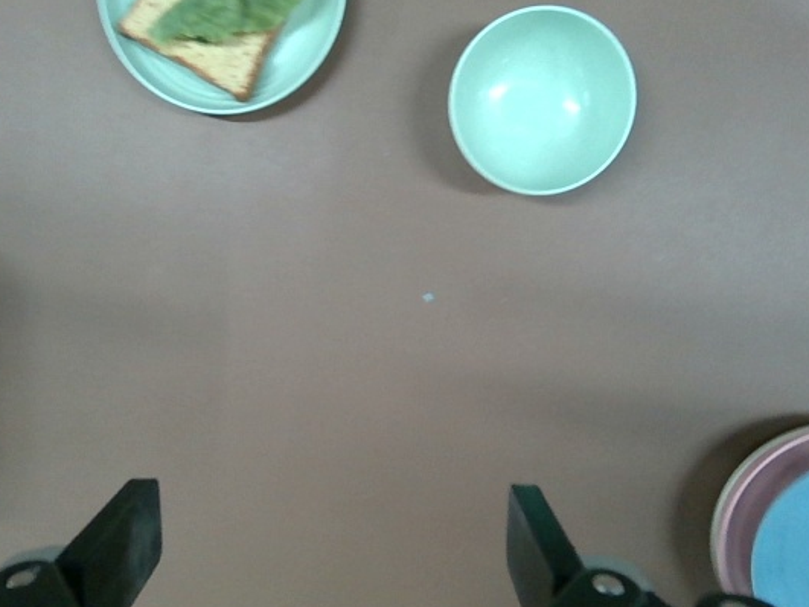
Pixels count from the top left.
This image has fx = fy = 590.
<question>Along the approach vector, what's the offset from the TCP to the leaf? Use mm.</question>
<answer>310 millimeters along the approach axis.</answer>
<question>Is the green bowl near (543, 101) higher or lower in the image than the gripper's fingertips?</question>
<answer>The green bowl near (543, 101) is higher in the image.</answer>
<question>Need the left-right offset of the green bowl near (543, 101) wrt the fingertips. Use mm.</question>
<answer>Looks like 147 millimeters right.</answer>
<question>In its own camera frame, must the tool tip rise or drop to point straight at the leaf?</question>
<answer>I'd say up.</answer>
